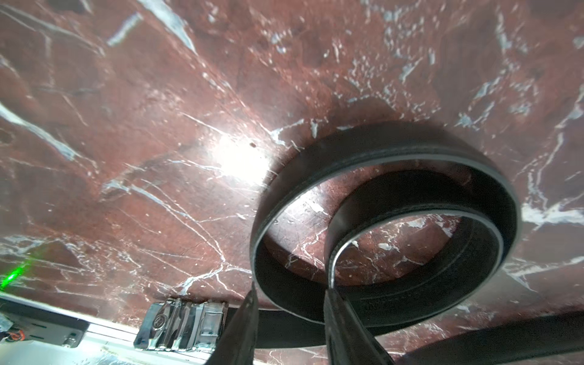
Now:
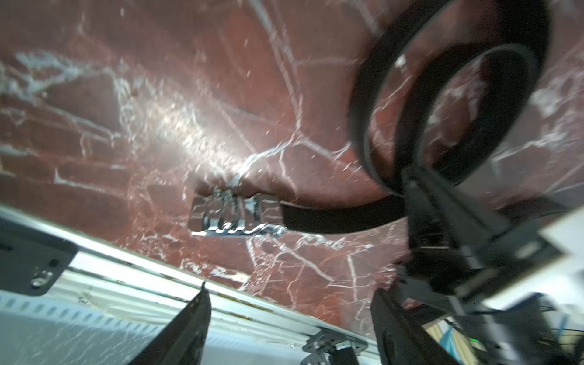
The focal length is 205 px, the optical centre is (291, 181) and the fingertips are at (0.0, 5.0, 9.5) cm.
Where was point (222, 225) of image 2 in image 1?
[158, 347]
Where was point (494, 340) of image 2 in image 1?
out of view
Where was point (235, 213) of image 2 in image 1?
[176, 328]
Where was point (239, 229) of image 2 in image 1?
[174, 349]
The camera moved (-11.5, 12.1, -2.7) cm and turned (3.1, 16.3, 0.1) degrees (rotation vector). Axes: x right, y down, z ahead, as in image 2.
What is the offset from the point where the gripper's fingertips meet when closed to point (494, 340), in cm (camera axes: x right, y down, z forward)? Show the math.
Same point in image 1: out of view, so can't triangulate
Depth ≈ 15.0 cm
Right of the camera ≈ 14.9 cm
Down from the camera ≈ 10.9 cm
Offset = (right, down, depth) − fingertips = (14.9, 10.9, 15.0) − (0.0, 5.0, 9.5) = (14.9, 5.9, 5.5) cm
Is that point where the fingertips would close? no
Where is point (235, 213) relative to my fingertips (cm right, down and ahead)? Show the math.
Same point in image 1: (176, 328)
Lens distortion: small
Corrected for the turn = (176, 328) rotated by (-3.1, -16.3, -0.1) degrees = (73, 387)
Shift in y = 387 − 213 = 174 px
Pixels from centre = 387 − 181 = 206 px
Depth = (focal length × move down − pixels from centre × move ahead) ÷ shift = (205 × 12.1 − 206 × (-2.7)) ÷ 174 = (2480.5 − (-556.2)) ÷ 174 = 3036.7 ÷ 174 = 17.5 cm
Right of the camera ≈ -4.8 cm
Down from the camera ≈ 2.5 cm
Offset = (right, down, depth) − fingertips = (-4.8, 2.5, 17.5) − (0.0, 5.0, 9.5) = (-4.8, -2.5, 8.0) cm
Is that point where the fingertips would close? no
